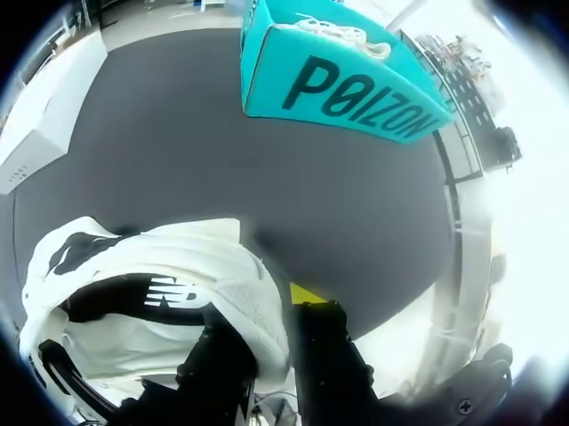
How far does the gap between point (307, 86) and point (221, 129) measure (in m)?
0.13

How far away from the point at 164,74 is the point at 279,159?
10.60 inches

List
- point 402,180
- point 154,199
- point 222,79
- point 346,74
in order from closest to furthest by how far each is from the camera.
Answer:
point 346,74, point 154,199, point 222,79, point 402,180

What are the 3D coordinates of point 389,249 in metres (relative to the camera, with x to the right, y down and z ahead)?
(0.209, 0.065, 0.305)

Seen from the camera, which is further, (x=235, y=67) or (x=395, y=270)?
(x=395, y=270)

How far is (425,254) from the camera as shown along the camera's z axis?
1.138ft

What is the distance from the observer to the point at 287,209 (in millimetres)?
252

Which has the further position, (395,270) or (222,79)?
(395,270)

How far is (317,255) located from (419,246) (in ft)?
0.92

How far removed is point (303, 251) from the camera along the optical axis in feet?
0.83

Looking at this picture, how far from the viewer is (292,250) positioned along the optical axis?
24.8 cm

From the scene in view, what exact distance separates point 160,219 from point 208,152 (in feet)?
0.35

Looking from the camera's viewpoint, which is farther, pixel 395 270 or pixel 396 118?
pixel 395 270

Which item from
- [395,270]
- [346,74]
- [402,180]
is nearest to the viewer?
[346,74]

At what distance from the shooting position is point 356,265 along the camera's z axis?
0.908ft

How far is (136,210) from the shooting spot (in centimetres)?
19.2

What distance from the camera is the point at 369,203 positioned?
29.8 centimetres

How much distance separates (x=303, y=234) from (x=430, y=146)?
53.5 centimetres

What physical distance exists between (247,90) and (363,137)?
0.23 m

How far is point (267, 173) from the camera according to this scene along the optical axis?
0.25m

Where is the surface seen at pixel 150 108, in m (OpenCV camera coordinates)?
(-0.200, -0.167, 0.207)

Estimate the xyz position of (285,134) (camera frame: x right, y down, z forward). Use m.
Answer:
(0.011, -0.122, 0.265)

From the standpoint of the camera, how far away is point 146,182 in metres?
0.20
